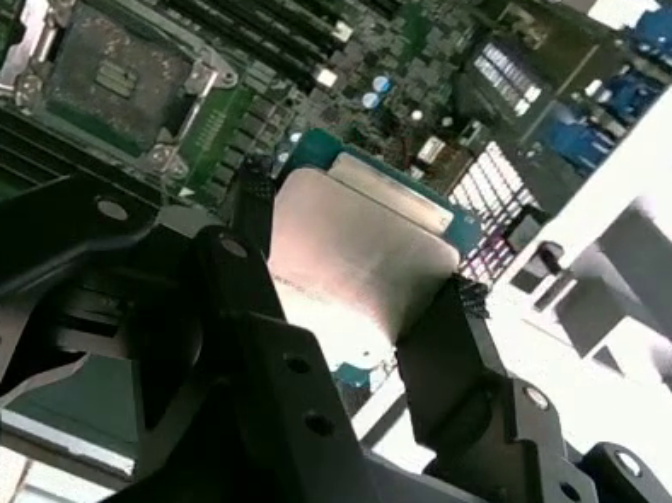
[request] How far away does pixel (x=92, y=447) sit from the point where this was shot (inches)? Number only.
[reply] 10.0
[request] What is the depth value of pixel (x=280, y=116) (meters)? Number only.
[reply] 0.348
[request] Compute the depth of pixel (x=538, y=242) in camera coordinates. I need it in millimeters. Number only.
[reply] 219
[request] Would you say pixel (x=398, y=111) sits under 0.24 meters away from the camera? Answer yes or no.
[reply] No
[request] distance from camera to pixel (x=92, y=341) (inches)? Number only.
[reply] 4.0
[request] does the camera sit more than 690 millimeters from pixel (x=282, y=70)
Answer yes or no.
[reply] No
